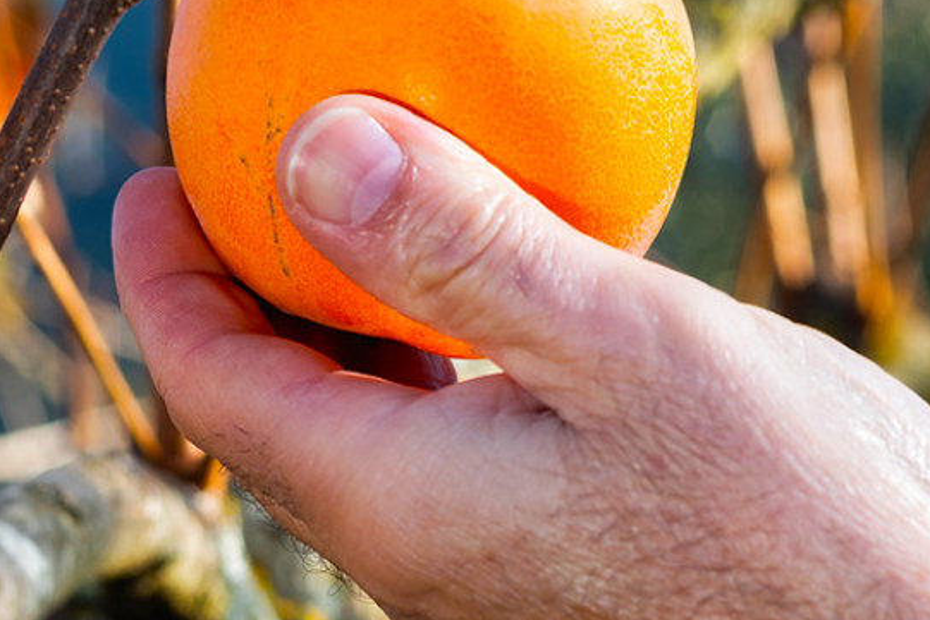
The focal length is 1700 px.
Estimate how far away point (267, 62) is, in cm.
25.0
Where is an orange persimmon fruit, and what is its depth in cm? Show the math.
Position in the image: (430, 50)
Edges: (167, 91), (693, 60)
Apparent size = sqrt((693 - 167)^2 + (91 - 60)^2) = 527 px
Actual size ≈ 7.8 cm
Distance from the camera = focal length * actual size / apparent size = 1700 * 7.8 / 527 = 25.2 cm
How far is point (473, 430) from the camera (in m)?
0.251
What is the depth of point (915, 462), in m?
0.258
